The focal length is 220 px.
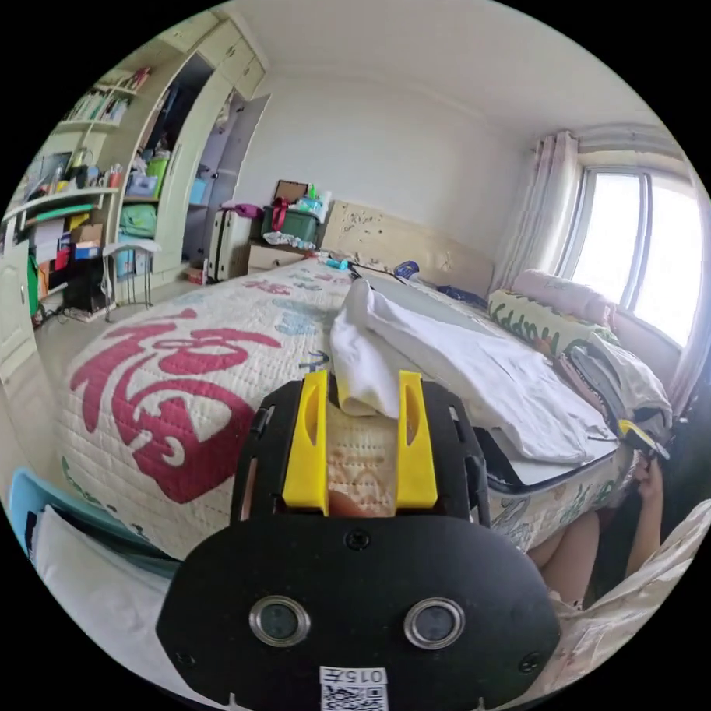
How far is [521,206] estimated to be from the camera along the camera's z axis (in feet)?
7.53

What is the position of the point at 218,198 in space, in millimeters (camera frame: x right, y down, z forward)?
(-2055, -2354, 2424)

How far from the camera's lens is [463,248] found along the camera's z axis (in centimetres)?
297.4

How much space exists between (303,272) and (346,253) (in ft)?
5.95

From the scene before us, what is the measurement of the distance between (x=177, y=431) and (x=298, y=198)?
10.986 ft

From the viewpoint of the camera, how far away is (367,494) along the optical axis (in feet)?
0.64

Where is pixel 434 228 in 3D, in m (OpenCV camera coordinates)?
(1.167, -1.917, 2.859)

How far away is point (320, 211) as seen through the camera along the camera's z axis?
102.51 inches

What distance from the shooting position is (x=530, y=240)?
2160mm

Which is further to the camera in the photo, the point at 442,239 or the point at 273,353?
the point at 442,239

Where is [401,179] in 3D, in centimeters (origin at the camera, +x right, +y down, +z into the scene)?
(62.8, -254.3, 253.9)

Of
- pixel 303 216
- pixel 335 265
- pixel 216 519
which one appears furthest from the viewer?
pixel 303 216

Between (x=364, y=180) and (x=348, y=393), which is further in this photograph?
(x=364, y=180)

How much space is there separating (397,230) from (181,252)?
325.3 cm

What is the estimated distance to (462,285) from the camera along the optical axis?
3.18 meters

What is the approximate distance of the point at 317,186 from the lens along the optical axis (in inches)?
101.18

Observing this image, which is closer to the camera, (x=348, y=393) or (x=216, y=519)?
(x=216, y=519)

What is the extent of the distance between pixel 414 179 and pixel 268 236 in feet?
7.21

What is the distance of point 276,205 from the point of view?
238.1 cm

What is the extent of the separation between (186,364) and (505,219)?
4252 millimetres

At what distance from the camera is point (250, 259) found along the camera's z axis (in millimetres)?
2301

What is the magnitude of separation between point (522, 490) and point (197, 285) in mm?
3420

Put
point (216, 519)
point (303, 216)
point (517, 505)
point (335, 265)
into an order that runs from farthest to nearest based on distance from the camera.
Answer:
point (303, 216)
point (335, 265)
point (517, 505)
point (216, 519)
